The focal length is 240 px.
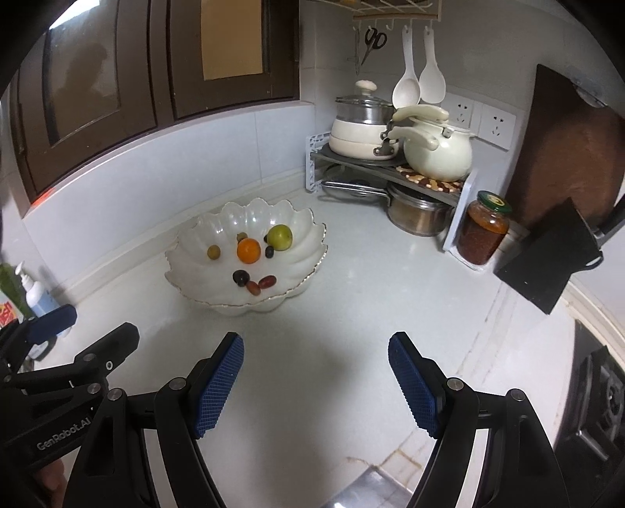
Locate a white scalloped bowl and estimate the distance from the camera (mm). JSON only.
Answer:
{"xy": [297, 250], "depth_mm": 448}

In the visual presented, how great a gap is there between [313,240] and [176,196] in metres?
0.33

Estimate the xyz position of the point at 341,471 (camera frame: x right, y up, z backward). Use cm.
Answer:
(2.9, -22.8, -19.9)

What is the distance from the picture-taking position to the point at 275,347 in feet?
1.05

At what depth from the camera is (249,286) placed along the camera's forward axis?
0.38 m

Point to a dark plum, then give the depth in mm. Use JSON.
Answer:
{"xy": [240, 278], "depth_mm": 379}

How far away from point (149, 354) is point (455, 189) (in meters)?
0.64

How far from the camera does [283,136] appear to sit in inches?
21.70

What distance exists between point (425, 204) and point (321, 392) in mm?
401

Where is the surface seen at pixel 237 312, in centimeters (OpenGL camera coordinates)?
(-11.0, -6.2, -32.0)

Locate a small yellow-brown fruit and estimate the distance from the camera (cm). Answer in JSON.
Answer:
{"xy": [214, 252], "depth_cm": 43.0}

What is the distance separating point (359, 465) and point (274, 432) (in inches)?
4.26

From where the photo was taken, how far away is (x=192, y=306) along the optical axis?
1.208 ft

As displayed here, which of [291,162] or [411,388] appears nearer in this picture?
[411,388]

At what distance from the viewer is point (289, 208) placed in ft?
1.56

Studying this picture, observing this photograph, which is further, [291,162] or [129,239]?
[291,162]

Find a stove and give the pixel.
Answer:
(602, 391)

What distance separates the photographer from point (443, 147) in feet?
1.23

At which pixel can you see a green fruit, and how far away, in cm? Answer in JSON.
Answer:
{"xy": [279, 237], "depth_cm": 43.3}

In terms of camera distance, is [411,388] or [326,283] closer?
[411,388]

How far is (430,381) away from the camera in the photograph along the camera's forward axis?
0.07m

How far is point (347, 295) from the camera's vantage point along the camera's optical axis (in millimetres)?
392

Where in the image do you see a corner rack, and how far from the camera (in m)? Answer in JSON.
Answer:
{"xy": [391, 168], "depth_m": 0.482}
